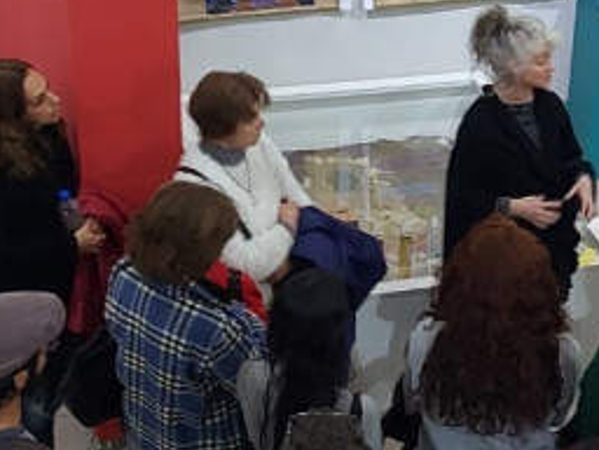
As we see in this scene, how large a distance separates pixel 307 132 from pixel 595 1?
7.34ft

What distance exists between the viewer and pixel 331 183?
488 centimetres

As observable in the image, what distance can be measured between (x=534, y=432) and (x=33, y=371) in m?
1.12

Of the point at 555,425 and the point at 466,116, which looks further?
the point at 466,116

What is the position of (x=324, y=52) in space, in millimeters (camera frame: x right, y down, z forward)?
(125, -807, 6983)

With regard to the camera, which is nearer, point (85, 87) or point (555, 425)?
point (555, 425)

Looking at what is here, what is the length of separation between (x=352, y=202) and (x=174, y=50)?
87 centimetres

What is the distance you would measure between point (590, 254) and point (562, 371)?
172 cm

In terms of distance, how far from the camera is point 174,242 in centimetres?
331

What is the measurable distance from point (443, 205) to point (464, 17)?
242 cm

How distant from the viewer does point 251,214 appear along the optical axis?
4.08 m

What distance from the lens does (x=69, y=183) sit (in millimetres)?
4309

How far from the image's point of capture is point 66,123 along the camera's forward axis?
4443 mm

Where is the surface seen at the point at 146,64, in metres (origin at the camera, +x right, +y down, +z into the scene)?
(-0.43, -0.46, 4.33)

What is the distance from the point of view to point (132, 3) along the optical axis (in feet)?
13.9

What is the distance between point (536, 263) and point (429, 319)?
35cm

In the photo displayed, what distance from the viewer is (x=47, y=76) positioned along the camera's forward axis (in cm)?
459

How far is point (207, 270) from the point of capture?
3397mm

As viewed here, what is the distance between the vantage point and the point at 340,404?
126 inches

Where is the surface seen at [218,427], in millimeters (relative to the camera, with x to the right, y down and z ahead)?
(-185, 476, 3483)
